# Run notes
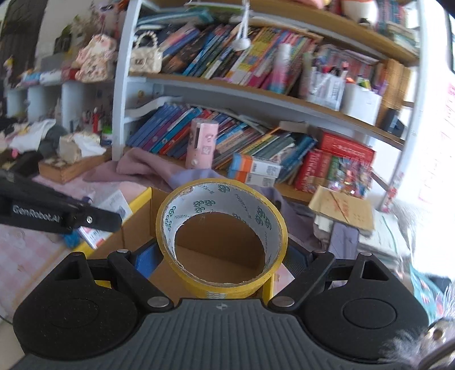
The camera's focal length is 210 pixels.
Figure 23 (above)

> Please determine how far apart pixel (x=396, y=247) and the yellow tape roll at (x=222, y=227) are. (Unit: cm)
45.6 cm
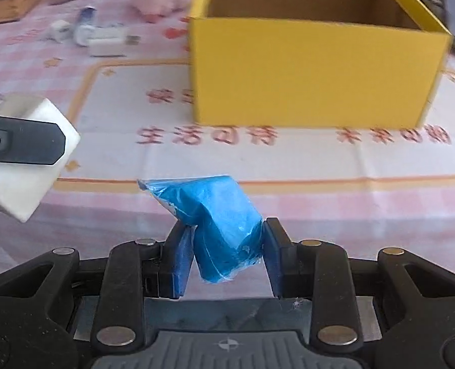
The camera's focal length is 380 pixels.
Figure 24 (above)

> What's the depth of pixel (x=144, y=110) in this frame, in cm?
39.1 cm
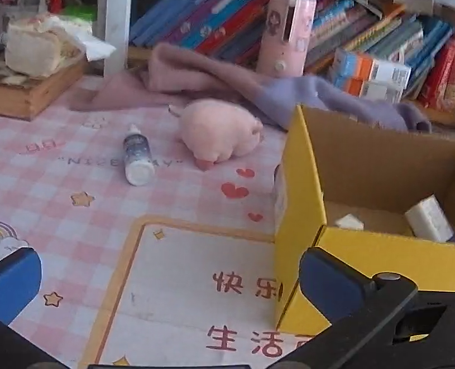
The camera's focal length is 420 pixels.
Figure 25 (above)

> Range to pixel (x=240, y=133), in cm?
53.0 cm
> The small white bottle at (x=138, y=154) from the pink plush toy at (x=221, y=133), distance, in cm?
10.8 cm
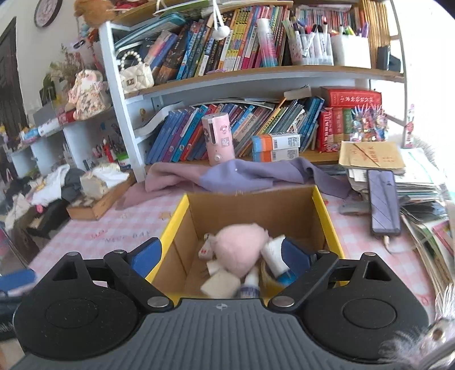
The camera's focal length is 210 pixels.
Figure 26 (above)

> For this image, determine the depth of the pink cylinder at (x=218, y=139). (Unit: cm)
61.5 cm
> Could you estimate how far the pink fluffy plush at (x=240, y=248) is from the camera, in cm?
31.1 cm
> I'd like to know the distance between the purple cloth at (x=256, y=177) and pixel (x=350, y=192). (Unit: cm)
27.1 cm
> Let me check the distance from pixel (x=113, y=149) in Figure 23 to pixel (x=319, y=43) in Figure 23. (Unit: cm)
77.7 cm
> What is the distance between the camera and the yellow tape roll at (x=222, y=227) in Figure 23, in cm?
37.5 cm
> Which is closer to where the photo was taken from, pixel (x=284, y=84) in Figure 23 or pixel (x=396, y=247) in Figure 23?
pixel (x=396, y=247) in Figure 23
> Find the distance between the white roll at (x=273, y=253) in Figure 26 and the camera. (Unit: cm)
30.1 cm
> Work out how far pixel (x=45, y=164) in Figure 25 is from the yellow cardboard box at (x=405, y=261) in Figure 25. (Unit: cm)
40.8 cm
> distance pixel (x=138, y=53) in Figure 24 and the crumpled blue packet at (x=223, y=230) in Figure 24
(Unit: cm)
40.1 cm
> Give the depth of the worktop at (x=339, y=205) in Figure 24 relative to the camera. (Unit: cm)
31.5 cm
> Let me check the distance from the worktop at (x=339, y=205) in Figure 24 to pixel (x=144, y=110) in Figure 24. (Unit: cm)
22.2 cm
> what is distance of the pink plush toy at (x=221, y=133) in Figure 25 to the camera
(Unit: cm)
51.5 cm
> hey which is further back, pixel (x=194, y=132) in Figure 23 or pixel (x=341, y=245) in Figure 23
pixel (x=194, y=132) in Figure 23
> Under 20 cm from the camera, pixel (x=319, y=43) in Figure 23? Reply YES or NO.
NO
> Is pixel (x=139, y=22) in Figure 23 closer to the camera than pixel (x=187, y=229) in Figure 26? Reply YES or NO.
NO
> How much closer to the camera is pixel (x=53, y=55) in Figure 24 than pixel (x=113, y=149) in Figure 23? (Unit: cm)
21.2 cm
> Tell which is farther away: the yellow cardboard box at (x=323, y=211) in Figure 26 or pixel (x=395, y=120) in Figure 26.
pixel (x=395, y=120) in Figure 26
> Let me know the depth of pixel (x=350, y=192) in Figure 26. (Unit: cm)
49.7 cm
